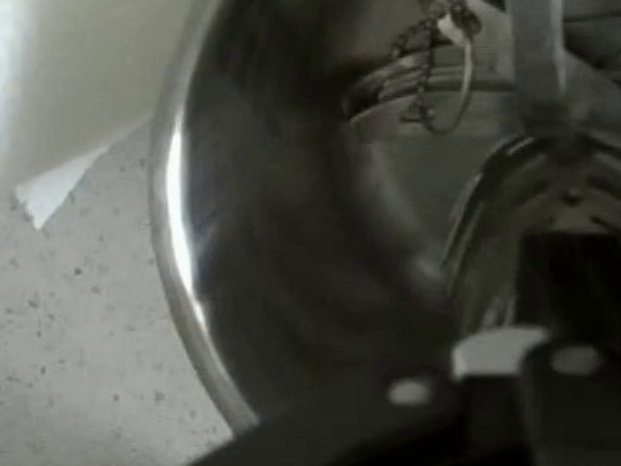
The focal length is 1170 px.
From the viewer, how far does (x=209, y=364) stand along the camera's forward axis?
251 mm

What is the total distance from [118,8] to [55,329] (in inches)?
6.01

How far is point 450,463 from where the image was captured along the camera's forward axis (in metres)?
0.120

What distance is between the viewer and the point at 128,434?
40.1cm

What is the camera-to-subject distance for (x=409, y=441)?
0.112 m

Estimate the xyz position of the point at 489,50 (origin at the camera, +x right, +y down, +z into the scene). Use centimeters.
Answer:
(4.5, -4.6, 28.8)

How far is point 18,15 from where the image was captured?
0.784ft

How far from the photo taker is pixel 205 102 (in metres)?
0.239

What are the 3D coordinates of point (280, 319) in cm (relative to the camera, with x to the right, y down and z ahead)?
(-0.7, 2.0, 27.8)

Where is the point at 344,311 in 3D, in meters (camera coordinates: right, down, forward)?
(0.009, 0.020, 0.303)

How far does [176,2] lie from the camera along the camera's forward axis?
299 millimetres

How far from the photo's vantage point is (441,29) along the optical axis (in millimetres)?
294

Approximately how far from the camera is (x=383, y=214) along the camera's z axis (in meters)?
0.323

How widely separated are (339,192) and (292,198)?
23mm

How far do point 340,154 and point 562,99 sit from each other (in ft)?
0.309

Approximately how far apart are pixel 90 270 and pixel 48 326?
0.028 meters
